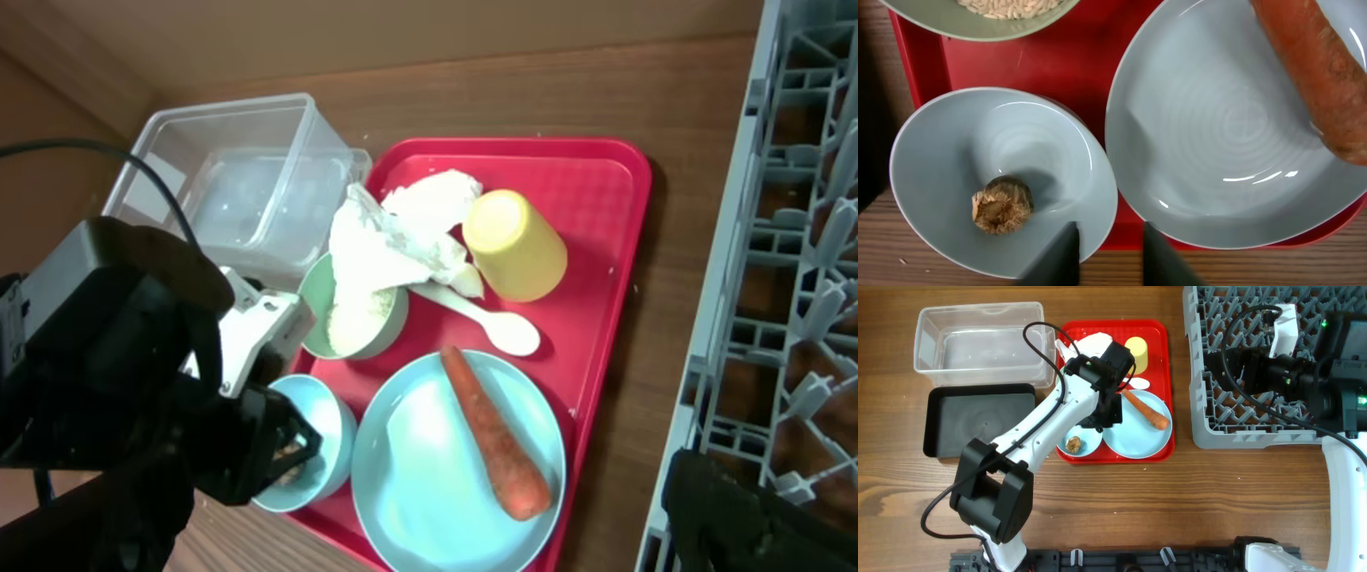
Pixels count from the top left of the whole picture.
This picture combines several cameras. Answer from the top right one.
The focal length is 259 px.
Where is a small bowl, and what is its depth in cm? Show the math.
Location: (937, 174)
Endpoints: (899, 206), (1104, 154)
Apparent size = √((1104 − 899)² + (206 − 154)²) = 211 px
Actual size ≈ 11.1 cm
Depth = focal length × actual size / apparent size = 259 × 11.1 / 211 = 13.6 cm
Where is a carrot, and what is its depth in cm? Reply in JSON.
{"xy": [1315, 71], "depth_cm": 12.6}
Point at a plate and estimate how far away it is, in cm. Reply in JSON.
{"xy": [1232, 136], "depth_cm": 17.3}
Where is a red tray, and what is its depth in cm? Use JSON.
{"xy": [1088, 64], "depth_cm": 15.7}
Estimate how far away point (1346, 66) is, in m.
0.12
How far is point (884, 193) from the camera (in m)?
0.19
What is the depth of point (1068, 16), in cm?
14.6
